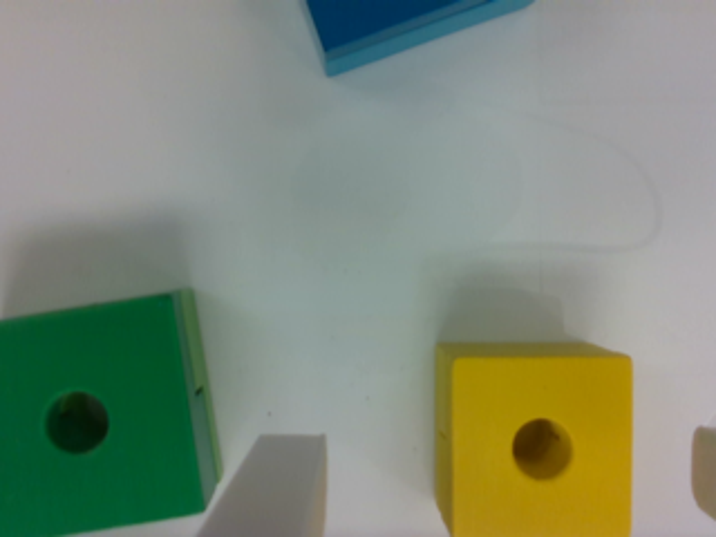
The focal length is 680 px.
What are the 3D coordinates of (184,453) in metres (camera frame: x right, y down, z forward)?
(-0.048, 0.051, 0.187)

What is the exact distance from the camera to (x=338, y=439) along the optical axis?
0.712ft

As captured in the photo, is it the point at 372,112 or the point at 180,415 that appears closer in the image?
the point at 180,415

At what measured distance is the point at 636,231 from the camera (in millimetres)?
218

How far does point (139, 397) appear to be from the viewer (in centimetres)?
18.6

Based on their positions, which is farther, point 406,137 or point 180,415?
point 406,137

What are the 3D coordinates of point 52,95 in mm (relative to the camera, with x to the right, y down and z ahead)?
(-94, -53, 212)

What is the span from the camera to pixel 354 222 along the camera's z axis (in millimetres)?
215

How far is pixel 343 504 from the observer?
0.218m

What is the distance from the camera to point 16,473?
0.186m

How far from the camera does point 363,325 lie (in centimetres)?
21.6

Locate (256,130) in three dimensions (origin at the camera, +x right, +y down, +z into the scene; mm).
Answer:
(-32, -42, 214)

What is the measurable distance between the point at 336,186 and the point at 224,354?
0.063m

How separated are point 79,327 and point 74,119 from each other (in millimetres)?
68

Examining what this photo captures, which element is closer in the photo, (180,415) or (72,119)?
(180,415)

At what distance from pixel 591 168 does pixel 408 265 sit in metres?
0.065

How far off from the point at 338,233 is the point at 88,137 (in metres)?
0.082

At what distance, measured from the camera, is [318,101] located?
0.214 m

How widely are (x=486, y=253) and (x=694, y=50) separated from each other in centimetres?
9.1

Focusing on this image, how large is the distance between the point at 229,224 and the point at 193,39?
58mm

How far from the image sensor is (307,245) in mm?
215
